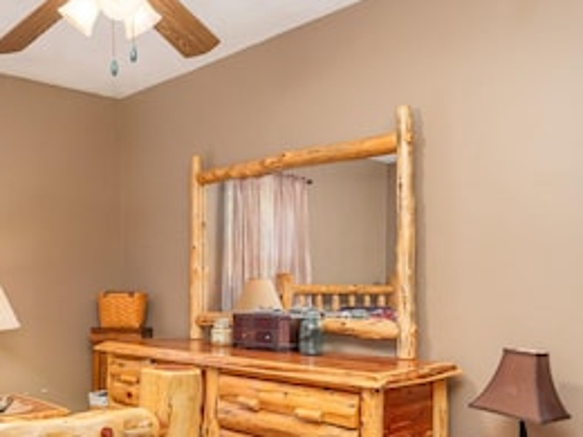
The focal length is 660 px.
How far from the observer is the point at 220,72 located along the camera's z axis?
367cm

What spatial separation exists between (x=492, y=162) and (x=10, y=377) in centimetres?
265

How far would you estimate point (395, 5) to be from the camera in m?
3.02

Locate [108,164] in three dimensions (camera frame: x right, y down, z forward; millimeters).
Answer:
(-1169, -351, 4128)

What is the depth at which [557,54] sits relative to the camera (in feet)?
8.64

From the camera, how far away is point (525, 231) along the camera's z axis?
2.65 m

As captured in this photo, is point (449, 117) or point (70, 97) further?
point (70, 97)

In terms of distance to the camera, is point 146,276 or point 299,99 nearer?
point 299,99

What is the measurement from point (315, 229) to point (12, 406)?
5.40 ft

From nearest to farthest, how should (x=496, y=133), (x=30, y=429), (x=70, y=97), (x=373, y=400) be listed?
1. (x=30, y=429)
2. (x=373, y=400)
3. (x=496, y=133)
4. (x=70, y=97)

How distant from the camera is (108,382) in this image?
3264 millimetres

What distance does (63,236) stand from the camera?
12.5ft

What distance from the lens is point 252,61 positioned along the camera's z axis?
3.52m

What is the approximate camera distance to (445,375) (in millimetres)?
2636

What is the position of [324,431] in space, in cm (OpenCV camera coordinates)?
(11, 78, 242)

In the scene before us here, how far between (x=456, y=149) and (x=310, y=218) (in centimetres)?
67

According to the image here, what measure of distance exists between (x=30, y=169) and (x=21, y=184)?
12 centimetres

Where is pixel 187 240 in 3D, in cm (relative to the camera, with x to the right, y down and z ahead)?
(-60, 13, 377)

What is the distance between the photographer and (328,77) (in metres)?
3.21

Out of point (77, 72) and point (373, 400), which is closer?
point (373, 400)

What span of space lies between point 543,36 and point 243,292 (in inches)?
63.1

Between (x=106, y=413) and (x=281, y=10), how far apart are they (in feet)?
7.69

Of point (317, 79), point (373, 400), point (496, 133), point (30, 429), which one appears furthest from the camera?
point (317, 79)
